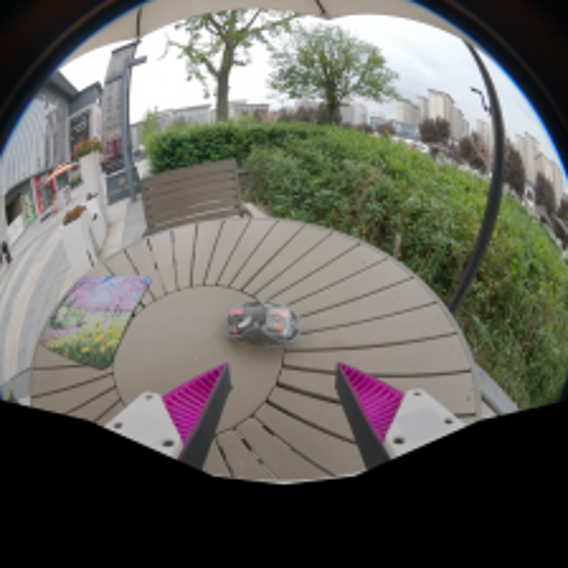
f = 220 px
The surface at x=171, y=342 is zero centimetres above the work surface.
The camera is twenty-four centimetres above the work surface.
